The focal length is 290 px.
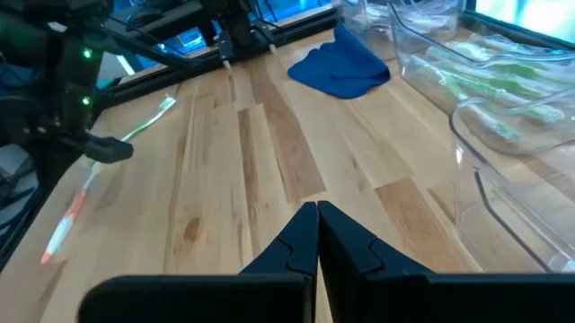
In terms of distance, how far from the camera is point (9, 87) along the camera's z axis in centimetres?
31.3

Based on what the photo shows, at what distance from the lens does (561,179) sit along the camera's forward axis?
9.67 inches

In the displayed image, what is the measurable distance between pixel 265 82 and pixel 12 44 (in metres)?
0.337

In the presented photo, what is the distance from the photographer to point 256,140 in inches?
16.09

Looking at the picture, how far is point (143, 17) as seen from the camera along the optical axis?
0.909 meters

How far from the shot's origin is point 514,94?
320 millimetres

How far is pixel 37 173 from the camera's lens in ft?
1.256

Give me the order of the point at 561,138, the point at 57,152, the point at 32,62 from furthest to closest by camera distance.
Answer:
the point at 57,152 → the point at 32,62 → the point at 561,138

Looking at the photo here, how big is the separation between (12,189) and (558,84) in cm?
311.6

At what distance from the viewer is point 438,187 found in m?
0.273

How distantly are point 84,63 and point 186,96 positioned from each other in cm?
24.1

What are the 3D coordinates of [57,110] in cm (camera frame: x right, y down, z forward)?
(-27.6, -5.9, 33.8)

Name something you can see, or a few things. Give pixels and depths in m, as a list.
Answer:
- blue cloth [346, 66]: 0.487 m

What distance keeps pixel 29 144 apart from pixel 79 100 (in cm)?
7.7

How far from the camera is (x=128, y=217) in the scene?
1.181ft

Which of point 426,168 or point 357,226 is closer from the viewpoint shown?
point 357,226

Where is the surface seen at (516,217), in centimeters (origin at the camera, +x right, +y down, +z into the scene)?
(17.9, 4.5, 23.2)

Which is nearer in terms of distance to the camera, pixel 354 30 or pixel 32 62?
pixel 32 62
